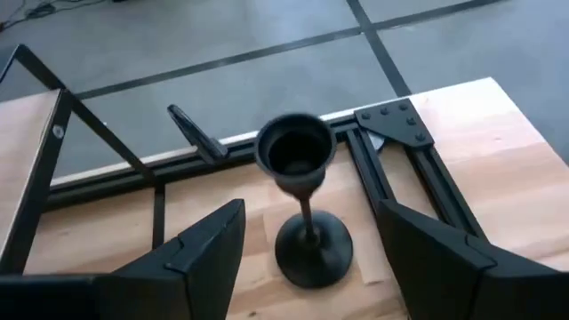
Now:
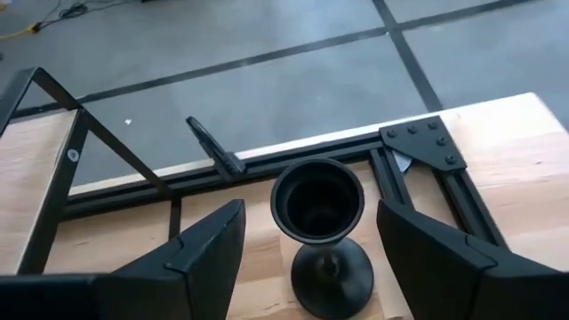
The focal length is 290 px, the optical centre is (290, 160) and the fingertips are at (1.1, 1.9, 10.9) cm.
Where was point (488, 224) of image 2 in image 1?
[456, 197]
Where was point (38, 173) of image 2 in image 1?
[24, 148]
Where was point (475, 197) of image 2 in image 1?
[442, 171]
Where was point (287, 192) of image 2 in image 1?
[267, 145]
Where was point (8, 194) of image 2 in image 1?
out of view
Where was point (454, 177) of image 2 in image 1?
[423, 152]
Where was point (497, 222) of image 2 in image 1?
[464, 195]
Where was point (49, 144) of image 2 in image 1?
[33, 120]
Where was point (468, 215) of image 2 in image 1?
[437, 188]
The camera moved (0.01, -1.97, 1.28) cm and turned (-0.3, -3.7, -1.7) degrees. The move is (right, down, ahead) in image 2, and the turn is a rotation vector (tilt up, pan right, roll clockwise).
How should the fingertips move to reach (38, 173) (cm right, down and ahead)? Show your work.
Same point in image 1: (24, 148)
Lens distortion: small
Without the rotation = (24, 148) rotated by (0.3, 3.7, 1.7) degrees = (57, 140)
Shift in y = 140 − 173 = -33 px
Pixels from centre = 140 − 160 = -20 px
Depth = (focal length × move down − pixels from centre × move ahead) ÷ shift = (290 × (-1.97) − (-20) × 1.28) ÷ (-33) = (-571.3 − (-25.6)) ÷ (-33) = -545.7 ÷ (-33) = 16.5 cm
Right of the camera ≈ -14.6 cm
Down from the camera ≈ 0.8 cm
Offset = (right, down, depth) − fingertips = (-14.6, 0.8, 16.5) − (1.1, 1.9, 10.9) = (-15.7, -1.1, 5.6) cm
Between the fingers? no
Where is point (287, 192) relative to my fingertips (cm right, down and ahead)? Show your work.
Same point in image 1: (267, 145)
Lens distortion: small
Without the rotation = (267, 145) rotated by (0.3, 3.7, 1.7) degrees = (286, 143)
Shift in y = 143 − 192 = -49 px
Pixels from centre = 143 − 160 = -17 px
Depth = (focal length × move down − pixels from centre × move ahead) ÷ shift = (290 × (-1.97) − (-17) × 1.28) ÷ (-49) = (-571.3 − (-21.76)) ÷ (-49) = -549.54 ÷ (-49) = 11.2 cm
Right of the camera = (x − centre x) × depth ÷ focal length = (287 − 290) × 11.2 ÷ 290 = -0.1 cm
Down from the camera = (y − centre y) × depth ÷ focal length = (192 − 160) × 11.2 ÷ 290 = 1.2 cm
Offset = (right, down, depth) − fingertips = (-0.1, 1.2, 11.2) − (1.1, 1.9, 10.9) = (-1.2, -0.7, 0.3) cm
Between the fingers? yes
